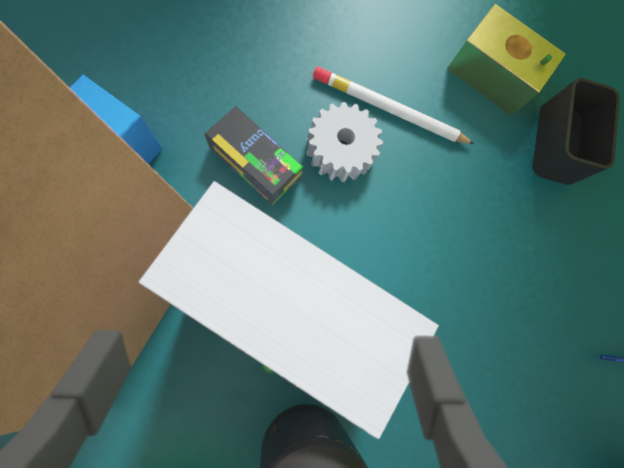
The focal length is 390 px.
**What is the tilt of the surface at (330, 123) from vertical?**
about 90 deg

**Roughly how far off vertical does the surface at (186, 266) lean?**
about 90 deg

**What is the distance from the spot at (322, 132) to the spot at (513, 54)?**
about 16.2 centimetres

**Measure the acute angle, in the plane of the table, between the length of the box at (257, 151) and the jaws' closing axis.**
about 41 deg

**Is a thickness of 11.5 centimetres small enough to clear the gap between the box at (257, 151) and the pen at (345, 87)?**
nope

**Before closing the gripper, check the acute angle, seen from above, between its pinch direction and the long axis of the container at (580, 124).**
about 76 deg

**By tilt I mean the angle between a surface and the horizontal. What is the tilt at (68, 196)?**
about 79 deg

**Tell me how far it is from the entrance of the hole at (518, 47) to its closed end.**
about 1.0 centimetres

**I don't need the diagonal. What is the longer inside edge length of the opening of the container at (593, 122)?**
about 6.1 centimetres

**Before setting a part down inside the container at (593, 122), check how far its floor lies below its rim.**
about 3.2 centimetres

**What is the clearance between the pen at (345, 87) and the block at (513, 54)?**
about 4.3 centimetres

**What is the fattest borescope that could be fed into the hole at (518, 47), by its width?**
about 2.1 centimetres

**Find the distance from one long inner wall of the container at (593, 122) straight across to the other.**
about 3.2 centimetres

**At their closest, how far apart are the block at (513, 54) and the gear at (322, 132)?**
about 8.8 centimetres

